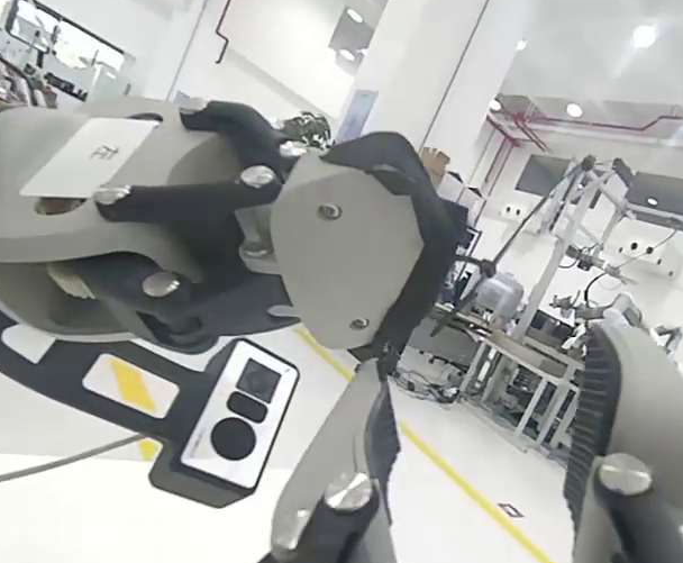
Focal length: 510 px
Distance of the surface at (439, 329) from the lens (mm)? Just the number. 4482
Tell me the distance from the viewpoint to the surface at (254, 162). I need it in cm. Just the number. 15.7
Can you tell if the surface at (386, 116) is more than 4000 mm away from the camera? Yes
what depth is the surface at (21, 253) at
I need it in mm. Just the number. 141
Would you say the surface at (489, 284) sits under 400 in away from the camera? Yes
